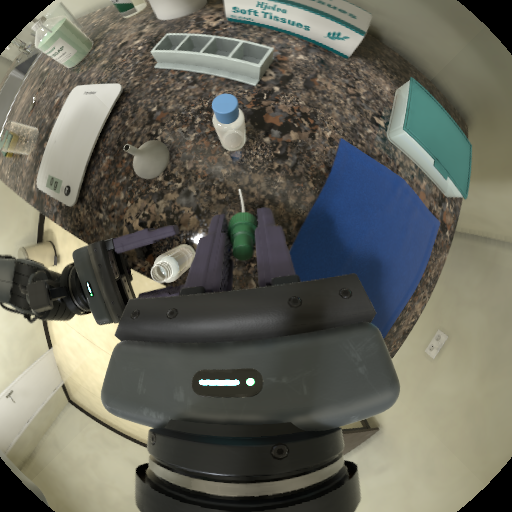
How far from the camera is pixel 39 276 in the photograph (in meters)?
0.141

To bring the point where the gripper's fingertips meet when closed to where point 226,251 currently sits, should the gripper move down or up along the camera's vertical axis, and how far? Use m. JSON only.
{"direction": "down", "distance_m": 0.020}

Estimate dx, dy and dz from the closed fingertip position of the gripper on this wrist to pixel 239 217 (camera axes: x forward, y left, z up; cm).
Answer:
(-1.5, 0.2, 0.4)

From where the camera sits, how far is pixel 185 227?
9.63 inches

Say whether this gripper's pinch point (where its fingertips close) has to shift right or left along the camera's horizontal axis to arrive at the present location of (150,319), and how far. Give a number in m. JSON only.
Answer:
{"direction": "left", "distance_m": 0.030}

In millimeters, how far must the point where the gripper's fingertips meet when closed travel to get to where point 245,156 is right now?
129

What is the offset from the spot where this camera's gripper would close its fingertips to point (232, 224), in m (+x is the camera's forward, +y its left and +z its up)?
(-0.017, 0.007, -0.001)

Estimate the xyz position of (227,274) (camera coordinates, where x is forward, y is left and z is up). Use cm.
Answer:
(12.3, 1.8, -1.2)

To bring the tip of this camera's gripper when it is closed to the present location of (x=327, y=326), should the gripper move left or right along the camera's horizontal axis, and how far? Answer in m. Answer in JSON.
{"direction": "right", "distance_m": 0.031}

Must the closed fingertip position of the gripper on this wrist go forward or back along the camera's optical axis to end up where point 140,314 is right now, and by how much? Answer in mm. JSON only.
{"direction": "back", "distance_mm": 87}

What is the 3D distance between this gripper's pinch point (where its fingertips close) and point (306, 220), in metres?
0.119

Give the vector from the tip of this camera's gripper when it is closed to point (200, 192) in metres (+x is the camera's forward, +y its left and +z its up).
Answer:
(0.084, 0.062, 0.058)

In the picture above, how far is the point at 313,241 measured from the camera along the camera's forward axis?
249mm

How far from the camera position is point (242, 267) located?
0.847ft

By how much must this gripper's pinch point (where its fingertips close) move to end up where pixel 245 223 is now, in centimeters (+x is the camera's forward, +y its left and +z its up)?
(-1.8, -0.2, -0.1)

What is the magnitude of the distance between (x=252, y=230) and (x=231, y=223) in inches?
0.66

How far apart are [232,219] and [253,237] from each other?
2.4 centimetres

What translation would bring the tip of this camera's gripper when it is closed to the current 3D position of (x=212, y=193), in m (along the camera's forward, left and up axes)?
(0.085, 0.046, 0.056)

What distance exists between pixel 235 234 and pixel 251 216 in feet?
0.074

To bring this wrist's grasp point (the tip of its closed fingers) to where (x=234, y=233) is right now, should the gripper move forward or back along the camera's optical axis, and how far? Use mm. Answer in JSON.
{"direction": "back", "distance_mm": 23}
